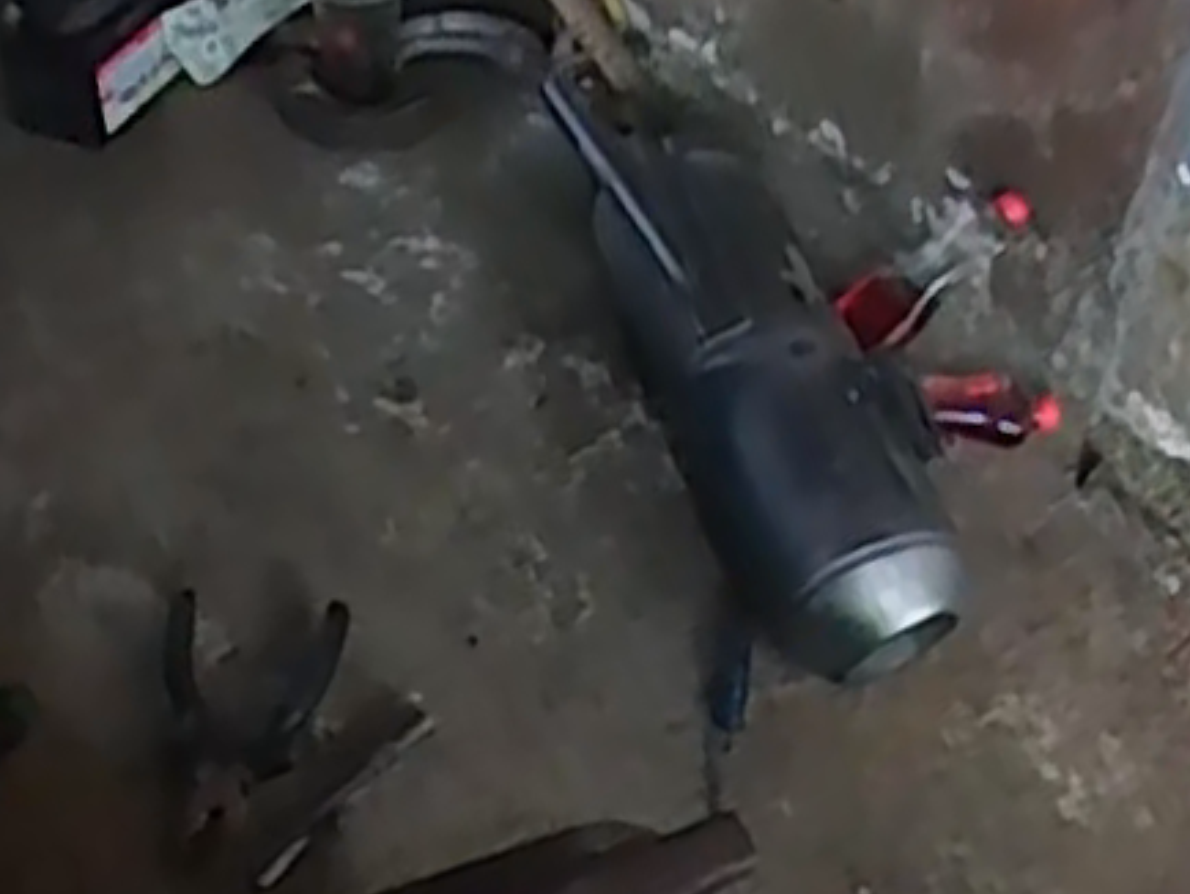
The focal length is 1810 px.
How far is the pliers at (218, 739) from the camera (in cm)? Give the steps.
Edge pixels: (190, 588), (190, 838)
True size parallel to the image plane ≈ 12.6 cm
Apparent size = 838 - 588 = 250 px
Depth = focal length * true size / apparent size = 1810 * 12.6 / 250 = 91.2 cm
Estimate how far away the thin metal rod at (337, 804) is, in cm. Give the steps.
Edge pixels: (253, 887), (429, 713)
True size parallel to the image plane ≈ 12.2 cm
Apparent size = sqrt((429 - 253)^2 + (887 - 713)^2) = 247 px
Depth = focal length * true size / apparent size = 1810 * 12.2 / 247 = 89.4 cm
